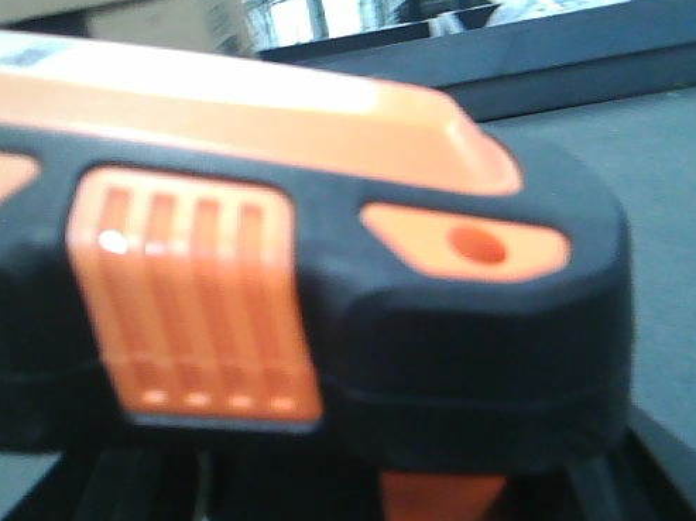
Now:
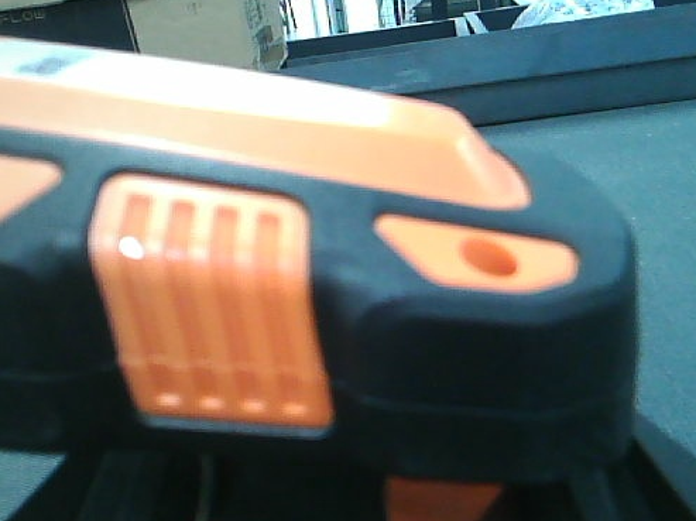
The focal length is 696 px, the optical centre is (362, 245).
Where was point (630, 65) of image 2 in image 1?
[596, 60]
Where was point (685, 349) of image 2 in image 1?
[646, 349]
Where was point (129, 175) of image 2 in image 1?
moved
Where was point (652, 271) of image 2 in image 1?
hidden
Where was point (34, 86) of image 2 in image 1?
moved
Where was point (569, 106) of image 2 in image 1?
[538, 104]
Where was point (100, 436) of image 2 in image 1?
on the gripper
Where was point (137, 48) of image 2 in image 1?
hidden
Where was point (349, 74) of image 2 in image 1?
hidden
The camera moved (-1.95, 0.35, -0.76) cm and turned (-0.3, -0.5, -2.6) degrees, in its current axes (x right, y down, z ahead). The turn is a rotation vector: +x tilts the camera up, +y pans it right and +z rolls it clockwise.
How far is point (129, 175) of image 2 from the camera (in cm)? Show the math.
Same point in image 1: it moved, so can't triangulate
Depth ≈ 6.6 cm
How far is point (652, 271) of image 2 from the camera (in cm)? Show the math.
Same point in image 1: hidden, so can't triangulate
Depth ≈ 38.8 cm
